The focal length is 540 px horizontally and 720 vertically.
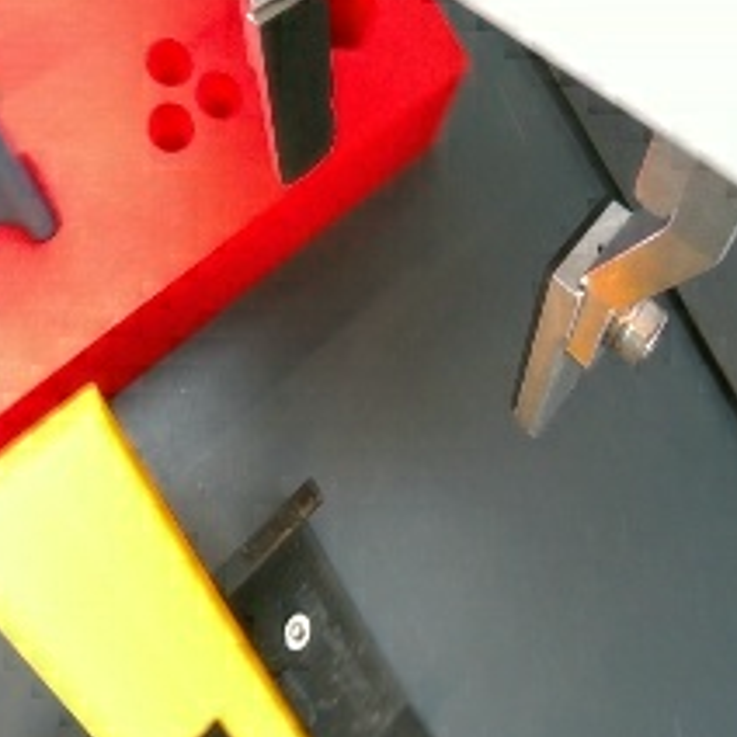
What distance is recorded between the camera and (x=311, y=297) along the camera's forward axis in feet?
0.810

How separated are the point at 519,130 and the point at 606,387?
112 millimetres

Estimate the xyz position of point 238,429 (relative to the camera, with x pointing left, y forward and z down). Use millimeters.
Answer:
(55, 230, 19)

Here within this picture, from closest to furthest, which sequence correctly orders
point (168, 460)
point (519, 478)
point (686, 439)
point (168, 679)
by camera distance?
point (168, 679), point (168, 460), point (519, 478), point (686, 439)

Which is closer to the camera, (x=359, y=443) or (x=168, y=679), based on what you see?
(x=168, y=679)

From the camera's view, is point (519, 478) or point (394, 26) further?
point (519, 478)

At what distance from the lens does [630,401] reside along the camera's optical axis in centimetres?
27.1

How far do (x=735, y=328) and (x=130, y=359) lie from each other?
0.936 feet

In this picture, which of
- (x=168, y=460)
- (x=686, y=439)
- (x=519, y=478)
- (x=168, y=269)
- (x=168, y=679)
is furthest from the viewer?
(x=686, y=439)

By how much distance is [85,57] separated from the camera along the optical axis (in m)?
0.193

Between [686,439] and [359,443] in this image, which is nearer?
[359,443]

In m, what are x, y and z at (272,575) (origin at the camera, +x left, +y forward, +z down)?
(0.038, 0.215, 0.061)

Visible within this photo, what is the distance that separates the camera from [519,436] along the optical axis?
0.255 m

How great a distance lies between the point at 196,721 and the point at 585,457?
19.3 cm

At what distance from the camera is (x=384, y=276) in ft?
0.840

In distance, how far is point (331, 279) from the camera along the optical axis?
0.250 meters

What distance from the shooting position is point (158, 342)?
0.214 m

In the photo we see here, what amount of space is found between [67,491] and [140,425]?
0.104m

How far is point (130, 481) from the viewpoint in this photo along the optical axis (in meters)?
0.127

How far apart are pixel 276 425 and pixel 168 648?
0.100 metres

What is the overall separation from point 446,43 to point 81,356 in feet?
0.554

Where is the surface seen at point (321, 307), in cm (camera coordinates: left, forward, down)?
(2.1, 24.7, -2.1)

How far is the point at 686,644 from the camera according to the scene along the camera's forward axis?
9.98 inches
